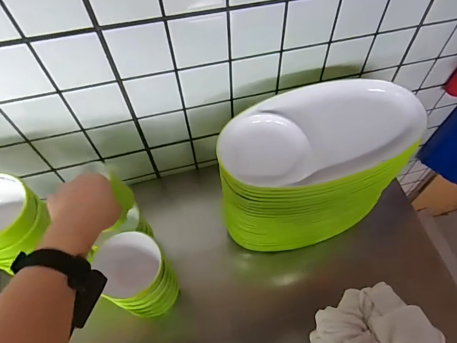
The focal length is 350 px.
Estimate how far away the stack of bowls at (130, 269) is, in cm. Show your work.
Opposite edges: (92, 266), (171, 267)
True span ≈ 13.9 cm
Apparent span = √((171 − 92)² + (267 − 266)²) = 79 px
Depth = focal length × true span ÷ apparent span = 350 × 13.9 ÷ 79 = 61.6 cm
